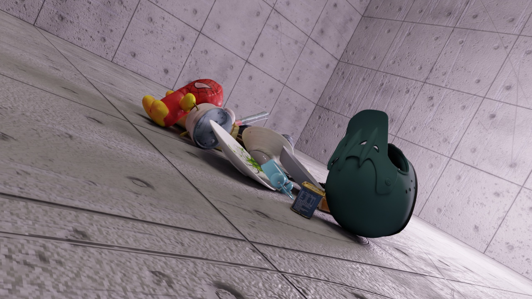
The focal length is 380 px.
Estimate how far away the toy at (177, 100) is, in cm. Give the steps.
Edge pixels: (146, 113), (222, 89)
Actual size: about 21.7 cm
Size in the image = sqrt((222 - 146)^2 + (113 - 89)^2) = 80 px
Depth = focal length * actual size / size in the image = 380 * 21.7 / 80 = 103.1 cm
